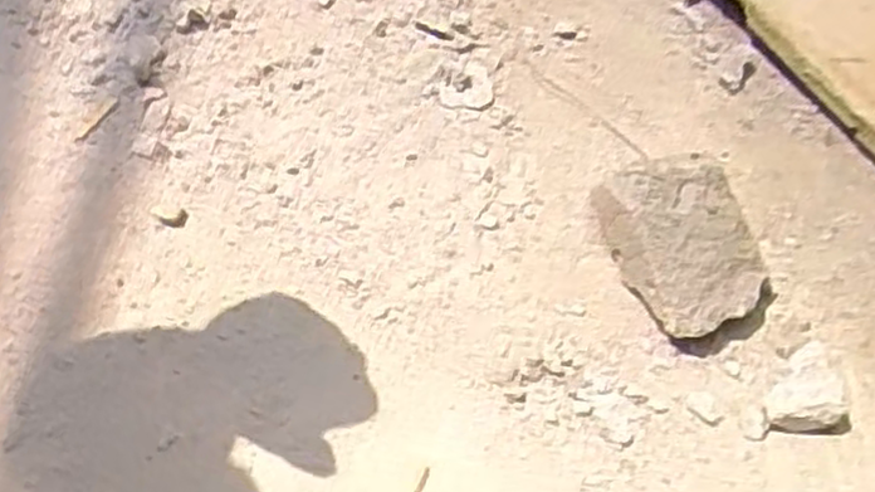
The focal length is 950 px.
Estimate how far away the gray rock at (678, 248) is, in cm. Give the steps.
Opposite edges: (638, 162), (716, 330)
Actual size ≈ 10.5 cm
Size in the image = √((716 − 638)² + (330 − 162)²) = 185 px
Distance from the camera = focal length × actual size / size in the image = 950 × 10.5 / 185 = 53.9 cm
